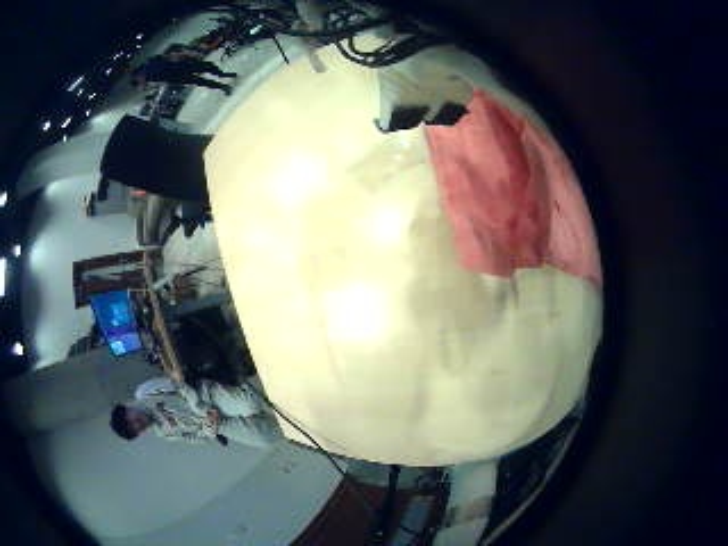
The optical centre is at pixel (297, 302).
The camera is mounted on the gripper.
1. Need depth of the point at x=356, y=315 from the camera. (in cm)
19.6 centimeters.
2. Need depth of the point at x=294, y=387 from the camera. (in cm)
29.3 centimeters.
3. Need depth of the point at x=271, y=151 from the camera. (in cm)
20.7 centimeters.
